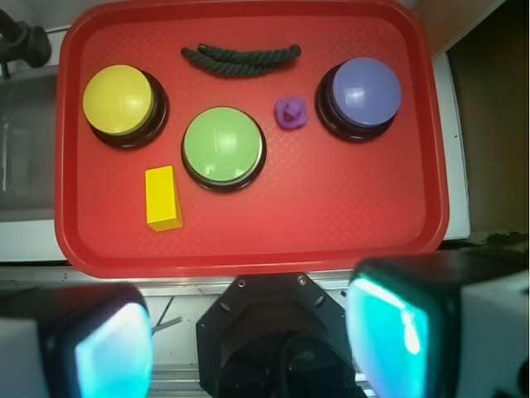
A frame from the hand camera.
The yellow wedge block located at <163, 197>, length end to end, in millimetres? 62 millimetres
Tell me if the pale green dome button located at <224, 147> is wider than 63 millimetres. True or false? True
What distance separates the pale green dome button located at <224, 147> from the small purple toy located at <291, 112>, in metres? 0.073 metres
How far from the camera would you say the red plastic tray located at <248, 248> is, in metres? 0.279 metres
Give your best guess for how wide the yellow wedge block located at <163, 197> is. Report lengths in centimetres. 3.2 centimetres
